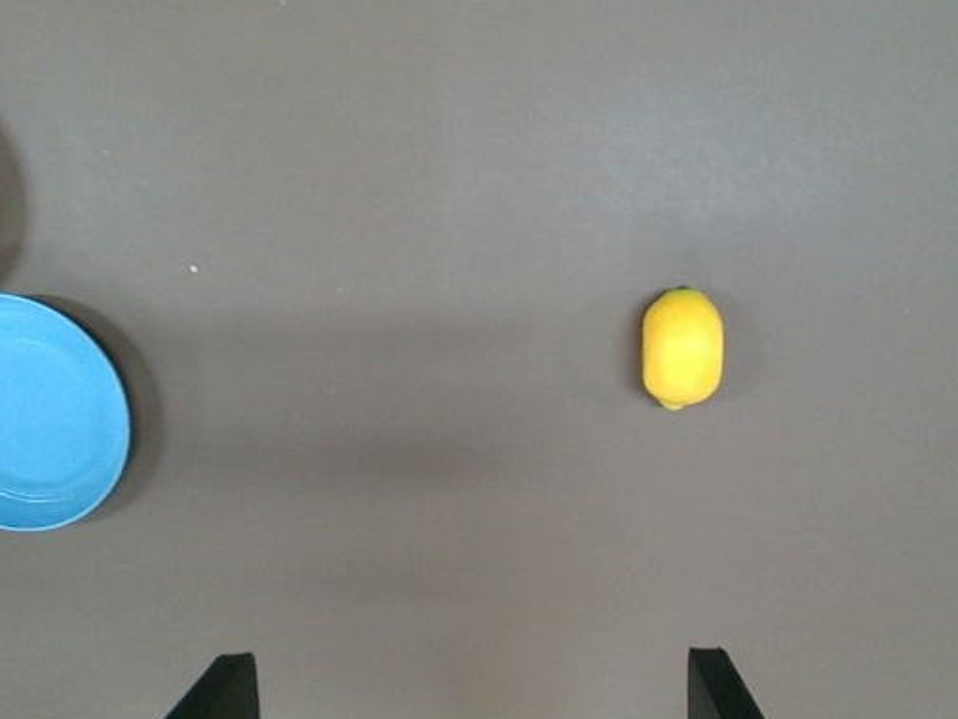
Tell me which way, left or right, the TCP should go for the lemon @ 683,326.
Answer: right
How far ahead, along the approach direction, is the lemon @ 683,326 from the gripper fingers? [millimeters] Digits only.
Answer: 365
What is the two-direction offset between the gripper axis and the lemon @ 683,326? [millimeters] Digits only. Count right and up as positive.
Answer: 128, 68
